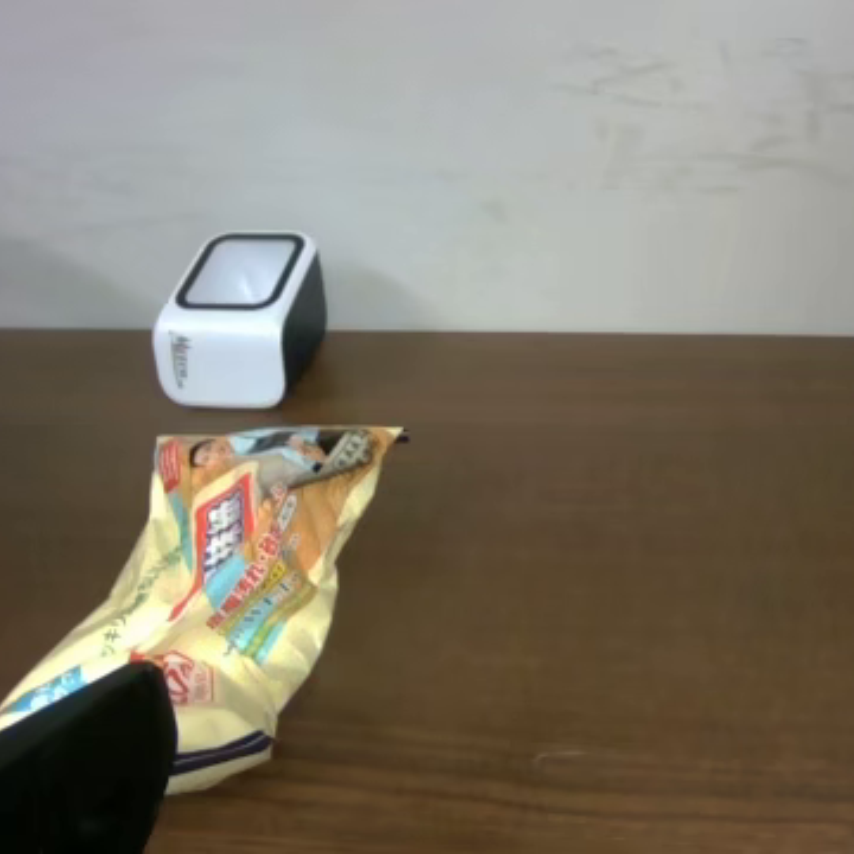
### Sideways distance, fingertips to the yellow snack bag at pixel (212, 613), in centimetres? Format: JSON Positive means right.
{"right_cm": -13.4}

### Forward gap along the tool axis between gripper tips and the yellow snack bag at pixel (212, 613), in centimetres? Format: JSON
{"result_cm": 17.7}

